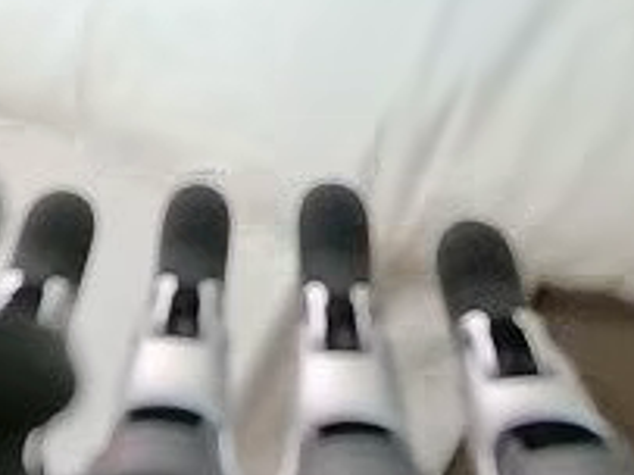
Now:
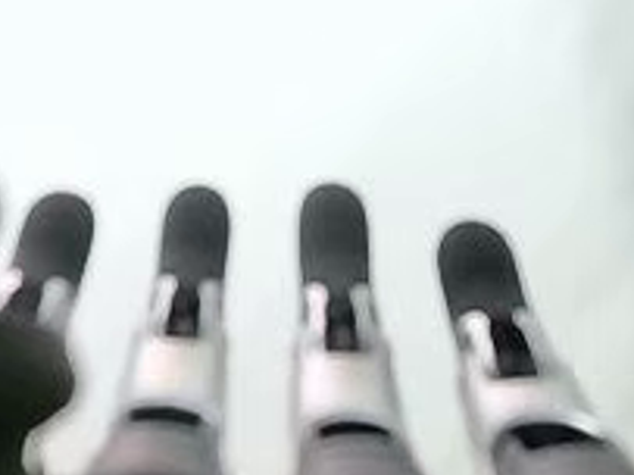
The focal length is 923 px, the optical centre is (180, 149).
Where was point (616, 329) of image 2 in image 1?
out of view
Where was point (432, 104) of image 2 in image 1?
out of view
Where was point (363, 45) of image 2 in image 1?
out of view
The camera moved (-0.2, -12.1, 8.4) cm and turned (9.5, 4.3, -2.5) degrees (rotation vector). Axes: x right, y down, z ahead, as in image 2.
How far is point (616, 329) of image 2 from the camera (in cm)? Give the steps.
Match in image 1: out of view, so can't triangulate
Depth ≈ 33.7 cm
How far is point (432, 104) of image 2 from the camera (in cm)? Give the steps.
Match in image 1: out of view, so can't triangulate
Depth ≈ 38.6 cm
